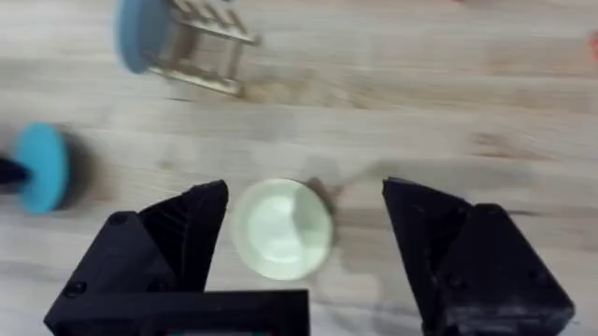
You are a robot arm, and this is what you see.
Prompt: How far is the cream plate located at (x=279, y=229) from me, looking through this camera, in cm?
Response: 40

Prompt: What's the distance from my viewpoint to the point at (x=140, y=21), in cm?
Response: 34

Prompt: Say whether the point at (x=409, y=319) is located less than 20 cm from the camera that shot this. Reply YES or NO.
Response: NO

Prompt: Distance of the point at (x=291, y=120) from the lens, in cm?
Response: 41

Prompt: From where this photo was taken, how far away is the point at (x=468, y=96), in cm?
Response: 38

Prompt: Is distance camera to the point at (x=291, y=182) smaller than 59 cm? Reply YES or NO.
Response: YES

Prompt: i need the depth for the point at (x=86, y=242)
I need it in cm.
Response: 44

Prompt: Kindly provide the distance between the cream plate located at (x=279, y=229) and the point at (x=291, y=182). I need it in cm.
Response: 6

